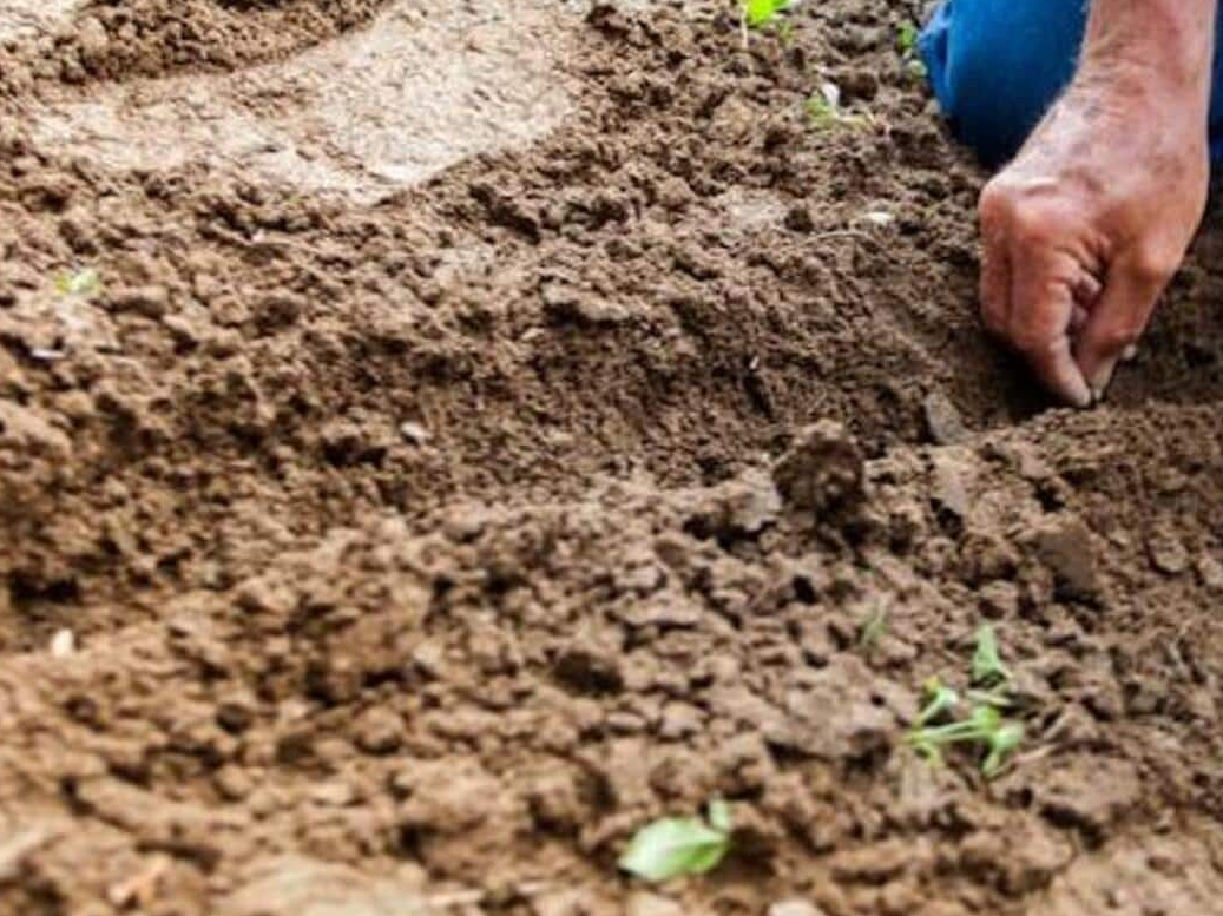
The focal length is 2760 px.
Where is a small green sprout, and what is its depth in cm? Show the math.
Position in the image: (971, 712)
Opposite edges: (937, 764), (998, 641)
Span in pixels = sqrt((998 - 937)**2 + (764 - 641)**2) = 137 px
True span ~ 5.7 cm
Depth = focal length * true span / span in pixels = 2760 * 5.7 / 137 = 114.8 cm
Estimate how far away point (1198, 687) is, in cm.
120.9
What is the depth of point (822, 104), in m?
1.50
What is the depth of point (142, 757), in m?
1.06
